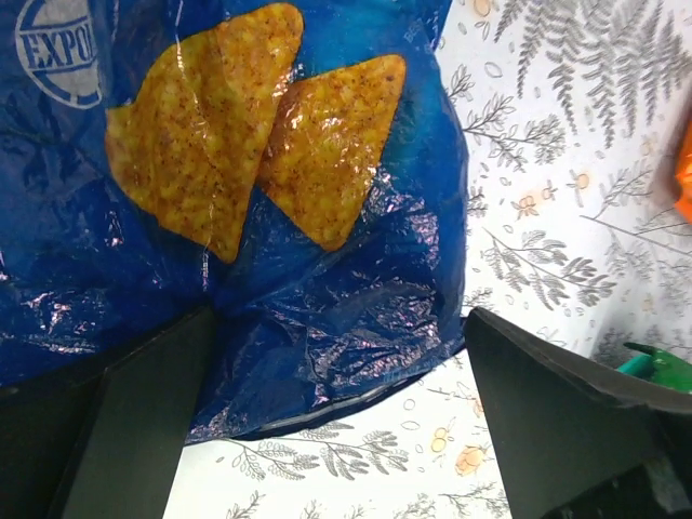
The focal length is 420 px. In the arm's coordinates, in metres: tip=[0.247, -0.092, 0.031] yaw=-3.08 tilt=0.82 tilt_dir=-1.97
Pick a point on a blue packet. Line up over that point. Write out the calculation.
Blue packet: pixel (325, 329)
Going straight down, the gripper lands at: (337, 318)
Gap right in the picture ≈ -0.010 m
Gap up in the picture ≈ 0.002 m
Picture right, in the arm's axes = (cos(yaw), sin(yaw)) = (cos(-3.08), sin(-3.08)) = (-0.998, -0.062)
Picture up, in the arm's axes = (-sin(yaw), cos(yaw)) = (0.062, -0.998)
Move = gap right × picture right + gap up × picture up = -0.010 × (-0.998, -0.062) + 0.002 × (0.062, -0.998) = (0.010, -0.001) m
New position = tip + move = (0.247, -0.092) + (0.010, -0.001) = (0.257, -0.093) m
Distance to move = √(0.010² + (-0.001)²) = 0.010 m
Lined up before the move (within 0.02 m)? 0.010 < 0.02, so yes
